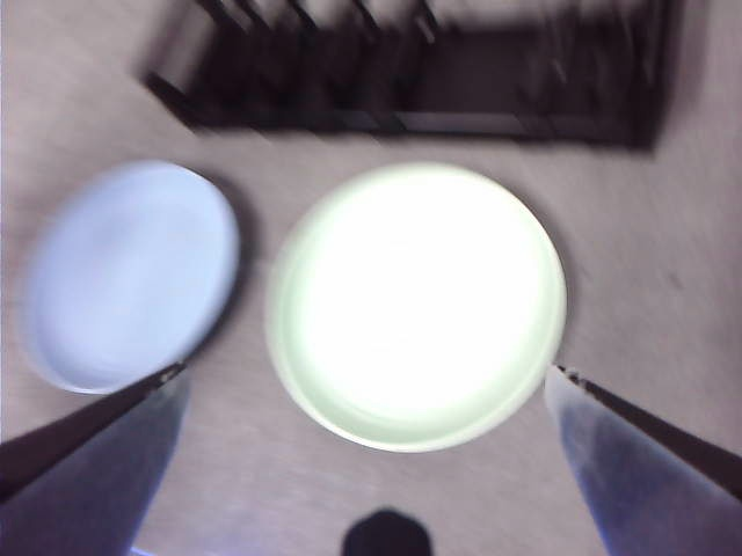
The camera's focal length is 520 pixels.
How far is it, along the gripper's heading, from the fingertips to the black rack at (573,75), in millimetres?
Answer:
309 mm
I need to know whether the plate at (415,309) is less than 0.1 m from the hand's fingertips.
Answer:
no
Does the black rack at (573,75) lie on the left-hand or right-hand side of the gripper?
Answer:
right
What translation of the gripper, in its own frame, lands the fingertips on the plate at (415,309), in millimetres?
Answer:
right 26 mm, down 85 mm, forward 225 mm
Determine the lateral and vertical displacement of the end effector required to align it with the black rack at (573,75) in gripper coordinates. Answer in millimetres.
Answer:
right 146 mm, up 70 mm
